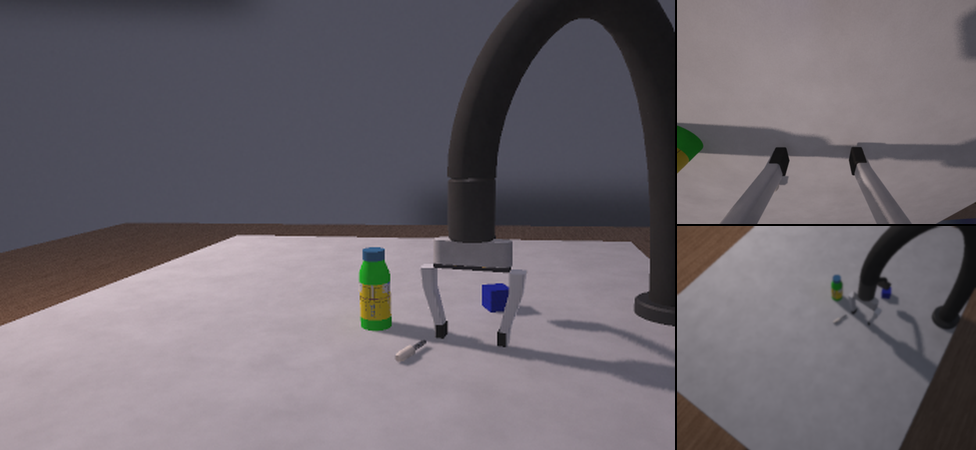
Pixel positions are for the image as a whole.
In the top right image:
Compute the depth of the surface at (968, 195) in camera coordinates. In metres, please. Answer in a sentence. In camera coordinates, the surface at (968, 195) has a depth of 0.216 m.
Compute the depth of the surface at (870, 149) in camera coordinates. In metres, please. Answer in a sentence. In camera coordinates, the surface at (870, 149) has a depth of 0.124 m.
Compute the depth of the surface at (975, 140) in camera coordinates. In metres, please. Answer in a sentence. In camera coordinates, the surface at (975, 140) has a depth of 0.120 m.
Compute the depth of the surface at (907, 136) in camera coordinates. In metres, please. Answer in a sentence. In camera coordinates, the surface at (907, 136) has a depth of 0.114 m.
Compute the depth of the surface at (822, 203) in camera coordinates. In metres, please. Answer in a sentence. In camera coordinates, the surface at (822, 203) has a depth of 0.218 m.
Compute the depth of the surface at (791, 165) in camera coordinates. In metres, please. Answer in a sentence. In camera coordinates, the surface at (791, 165) has a depth of 0.137 m.
